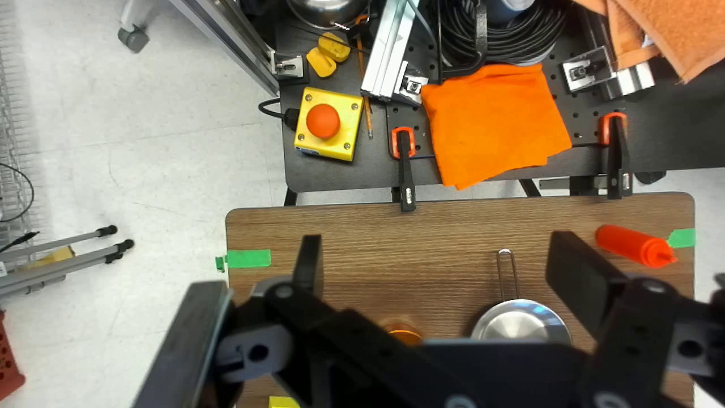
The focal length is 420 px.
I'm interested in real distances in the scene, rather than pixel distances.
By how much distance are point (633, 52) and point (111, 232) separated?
1.35m

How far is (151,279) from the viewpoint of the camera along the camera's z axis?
4.209ft

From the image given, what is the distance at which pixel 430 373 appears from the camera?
0.247 ft

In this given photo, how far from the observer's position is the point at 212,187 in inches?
49.84

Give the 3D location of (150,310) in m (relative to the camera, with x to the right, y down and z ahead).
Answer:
(-0.651, 0.330, 1.285)

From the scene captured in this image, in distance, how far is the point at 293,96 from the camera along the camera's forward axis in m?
0.55

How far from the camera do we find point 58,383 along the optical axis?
128.9 cm

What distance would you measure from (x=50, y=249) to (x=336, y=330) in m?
1.26

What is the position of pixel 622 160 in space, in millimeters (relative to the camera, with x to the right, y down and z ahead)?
(317, -53, 505)

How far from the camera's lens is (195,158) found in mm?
1262

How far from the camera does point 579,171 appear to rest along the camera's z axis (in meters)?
0.54

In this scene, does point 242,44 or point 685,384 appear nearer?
point 242,44

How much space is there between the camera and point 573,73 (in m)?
0.52

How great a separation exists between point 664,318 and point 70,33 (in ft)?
5.21

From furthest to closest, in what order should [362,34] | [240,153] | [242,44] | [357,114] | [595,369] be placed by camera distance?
[240,153] → [362,34] → [357,114] → [242,44] → [595,369]

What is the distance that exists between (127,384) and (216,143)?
799 mm

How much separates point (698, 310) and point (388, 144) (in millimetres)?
454

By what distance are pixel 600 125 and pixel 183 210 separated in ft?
3.73

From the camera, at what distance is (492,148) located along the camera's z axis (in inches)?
20.62

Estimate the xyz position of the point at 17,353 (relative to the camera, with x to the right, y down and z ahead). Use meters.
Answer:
(-1.065, 0.466, 1.286)

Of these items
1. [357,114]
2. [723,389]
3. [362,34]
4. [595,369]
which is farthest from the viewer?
[362,34]

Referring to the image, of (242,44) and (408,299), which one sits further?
(408,299)
